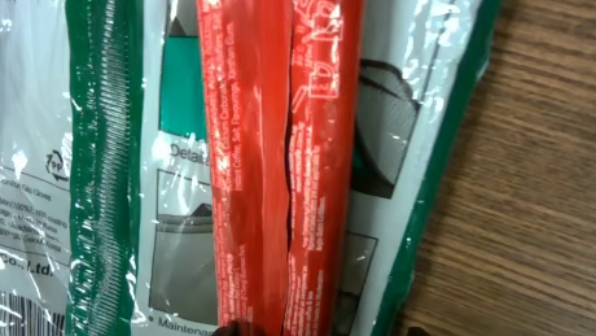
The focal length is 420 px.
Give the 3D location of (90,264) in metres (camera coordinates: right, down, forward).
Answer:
(-0.055, 0.025, 0.112)

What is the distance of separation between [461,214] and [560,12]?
0.136ft

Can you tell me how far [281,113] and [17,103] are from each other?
0.072 m

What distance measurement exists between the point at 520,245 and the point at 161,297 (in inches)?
3.35

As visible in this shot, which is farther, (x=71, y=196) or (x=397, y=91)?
(x=71, y=196)

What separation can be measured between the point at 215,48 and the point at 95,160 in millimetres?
49

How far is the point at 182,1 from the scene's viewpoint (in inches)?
3.18

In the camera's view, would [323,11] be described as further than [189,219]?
No

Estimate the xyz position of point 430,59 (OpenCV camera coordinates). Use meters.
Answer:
(0.022, -0.018, 0.070)

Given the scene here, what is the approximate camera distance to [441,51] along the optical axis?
0.228ft

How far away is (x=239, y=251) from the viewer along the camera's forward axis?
0.083 meters

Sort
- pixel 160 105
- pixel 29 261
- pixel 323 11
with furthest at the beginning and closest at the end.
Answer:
pixel 29 261
pixel 160 105
pixel 323 11

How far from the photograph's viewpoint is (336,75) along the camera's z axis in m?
0.066

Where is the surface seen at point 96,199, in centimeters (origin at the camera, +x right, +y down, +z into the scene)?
(-4.9, 0.8, 10.5)

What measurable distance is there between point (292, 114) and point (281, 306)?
40 mm

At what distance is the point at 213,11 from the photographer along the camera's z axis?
7.0 cm

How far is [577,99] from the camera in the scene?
2.94 inches

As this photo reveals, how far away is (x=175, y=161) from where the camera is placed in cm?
9.3

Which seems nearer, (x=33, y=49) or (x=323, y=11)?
(x=323, y=11)

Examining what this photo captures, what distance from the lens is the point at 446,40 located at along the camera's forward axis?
0.069 metres

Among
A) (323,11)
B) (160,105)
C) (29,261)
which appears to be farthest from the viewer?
(29,261)

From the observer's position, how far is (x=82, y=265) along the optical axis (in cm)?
11.3

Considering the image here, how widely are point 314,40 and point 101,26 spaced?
0.170 ft
